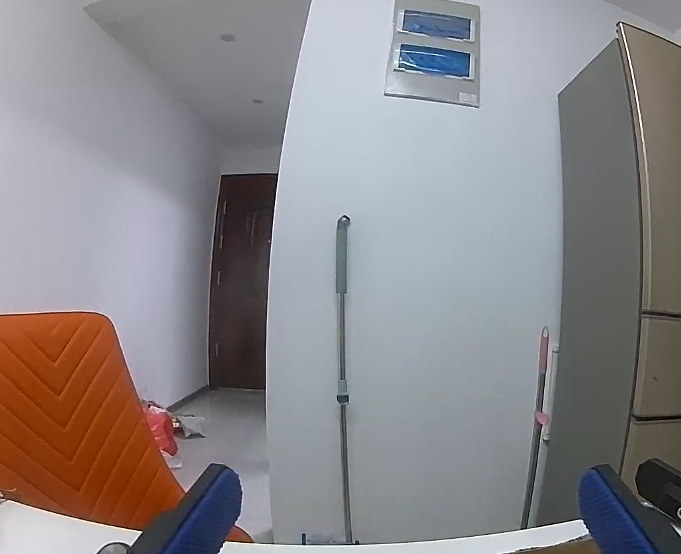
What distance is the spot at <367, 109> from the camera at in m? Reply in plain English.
The camera sees the spot at <367, 109> at a depth of 1.31 metres.
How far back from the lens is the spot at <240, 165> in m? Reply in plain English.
The depth of the spot at <240, 165> is 4.09 metres.
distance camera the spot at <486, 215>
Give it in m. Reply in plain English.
The camera sees the spot at <486, 215> at a depth of 1.25 metres.
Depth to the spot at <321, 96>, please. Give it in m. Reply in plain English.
The depth of the spot at <321, 96> is 1.32 metres.
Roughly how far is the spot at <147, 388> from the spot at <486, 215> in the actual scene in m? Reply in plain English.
A string stretched from the spot at <147, 388> to the spot at <486, 215> would measure 2.62 metres.
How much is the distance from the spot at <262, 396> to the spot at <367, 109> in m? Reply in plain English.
The spot at <262, 396> and the spot at <367, 109> are 3.12 metres apart.
